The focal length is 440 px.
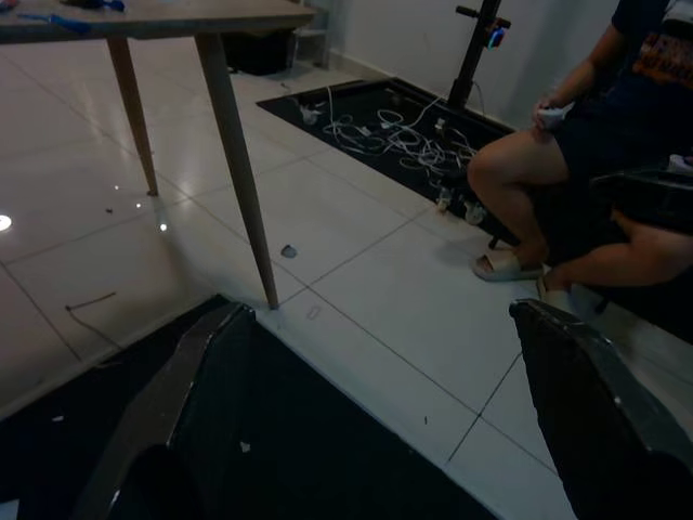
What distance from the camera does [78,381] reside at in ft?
3.000

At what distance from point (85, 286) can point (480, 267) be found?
1.129m

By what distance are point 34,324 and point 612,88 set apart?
1577mm

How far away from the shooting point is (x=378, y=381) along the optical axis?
103.7cm

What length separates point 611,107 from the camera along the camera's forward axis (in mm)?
1198

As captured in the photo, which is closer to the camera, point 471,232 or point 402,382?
point 402,382

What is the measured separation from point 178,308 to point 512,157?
950mm

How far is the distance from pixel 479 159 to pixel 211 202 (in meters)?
0.850

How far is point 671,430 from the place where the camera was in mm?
66

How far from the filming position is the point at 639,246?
1046 mm

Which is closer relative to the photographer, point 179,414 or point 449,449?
point 179,414

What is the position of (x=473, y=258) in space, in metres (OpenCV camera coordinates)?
(0.409, 0.003, 1.492)

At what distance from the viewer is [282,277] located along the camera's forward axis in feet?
4.084

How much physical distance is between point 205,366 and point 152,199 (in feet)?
4.871

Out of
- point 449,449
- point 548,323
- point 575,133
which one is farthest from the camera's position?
point 575,133

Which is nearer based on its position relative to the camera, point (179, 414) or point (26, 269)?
point (179, 414)

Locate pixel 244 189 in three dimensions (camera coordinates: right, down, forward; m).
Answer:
(-0.224, -0.142, 0.919)

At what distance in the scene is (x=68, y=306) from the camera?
1.052 m

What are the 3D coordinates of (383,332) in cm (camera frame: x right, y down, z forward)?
(8.3, 19.5, 115.8)

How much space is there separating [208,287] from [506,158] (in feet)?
2.824

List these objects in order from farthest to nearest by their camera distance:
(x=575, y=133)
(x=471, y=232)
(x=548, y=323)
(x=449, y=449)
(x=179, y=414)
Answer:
(x=471, y=232), (x=575, y=133), (x=449, y=449), (x=548, y=323), (x=179, y=414)

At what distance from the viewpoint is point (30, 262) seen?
113.5 cm

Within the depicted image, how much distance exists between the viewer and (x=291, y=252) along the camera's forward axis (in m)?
1.335
